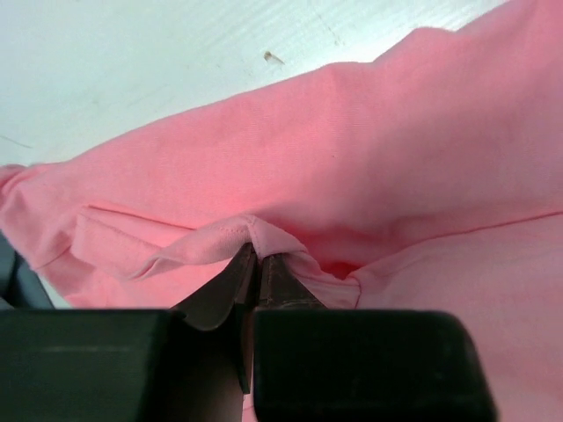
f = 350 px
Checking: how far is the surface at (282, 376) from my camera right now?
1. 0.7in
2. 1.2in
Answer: 2
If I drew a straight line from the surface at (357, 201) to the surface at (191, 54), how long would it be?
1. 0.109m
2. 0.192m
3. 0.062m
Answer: 1
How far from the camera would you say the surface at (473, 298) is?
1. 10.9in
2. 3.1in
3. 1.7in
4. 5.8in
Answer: 4
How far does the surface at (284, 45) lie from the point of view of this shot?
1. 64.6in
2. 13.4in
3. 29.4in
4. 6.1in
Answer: 4
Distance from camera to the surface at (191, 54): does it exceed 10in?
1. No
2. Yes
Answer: 1
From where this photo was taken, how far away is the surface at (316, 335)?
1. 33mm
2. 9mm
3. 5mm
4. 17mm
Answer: 1
